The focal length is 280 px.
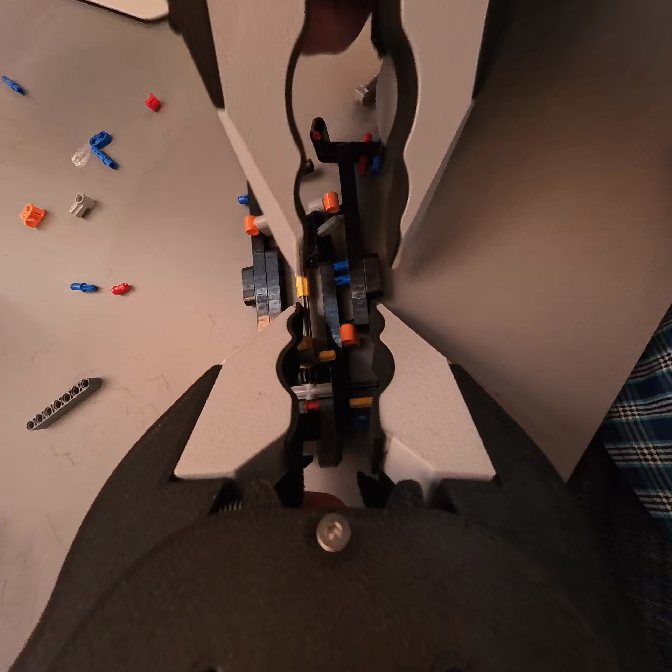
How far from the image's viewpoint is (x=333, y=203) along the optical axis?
0.476 feet

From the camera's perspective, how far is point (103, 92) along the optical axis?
215 millimetres

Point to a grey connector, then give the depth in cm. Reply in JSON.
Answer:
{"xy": [81, 205], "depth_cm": 19.8}

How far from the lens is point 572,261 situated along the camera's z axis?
0.137 m

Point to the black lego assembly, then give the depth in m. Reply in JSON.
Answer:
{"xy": [340, 291], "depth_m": 0.156}

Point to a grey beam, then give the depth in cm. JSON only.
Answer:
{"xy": [63, 403], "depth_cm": 17.9}

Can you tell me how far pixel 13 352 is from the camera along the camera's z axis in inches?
8.01

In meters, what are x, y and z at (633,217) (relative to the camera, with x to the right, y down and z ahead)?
(0.142, -0.057, 0.134)

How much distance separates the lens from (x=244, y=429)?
0.235ft

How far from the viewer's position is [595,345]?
0.132 metres

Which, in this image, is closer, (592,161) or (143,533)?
(143,533)

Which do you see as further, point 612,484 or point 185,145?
point 185,145

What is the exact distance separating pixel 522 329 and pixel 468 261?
0.043 m

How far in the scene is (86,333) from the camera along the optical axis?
0.631 ft

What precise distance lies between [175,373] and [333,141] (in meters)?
0.165

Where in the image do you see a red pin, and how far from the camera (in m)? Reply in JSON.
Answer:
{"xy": [120, 289], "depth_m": 0.185}

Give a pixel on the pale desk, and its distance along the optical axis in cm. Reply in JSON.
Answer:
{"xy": [152, 327], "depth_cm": 18.2}

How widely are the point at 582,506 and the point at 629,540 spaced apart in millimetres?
18

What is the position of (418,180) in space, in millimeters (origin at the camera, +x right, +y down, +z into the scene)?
(30, -56, 101)

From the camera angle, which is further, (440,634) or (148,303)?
(148,303)

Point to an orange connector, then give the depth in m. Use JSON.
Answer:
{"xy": [33, 215], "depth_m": 0.207}

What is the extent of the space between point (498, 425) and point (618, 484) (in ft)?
0.397

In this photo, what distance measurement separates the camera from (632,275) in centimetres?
13.2
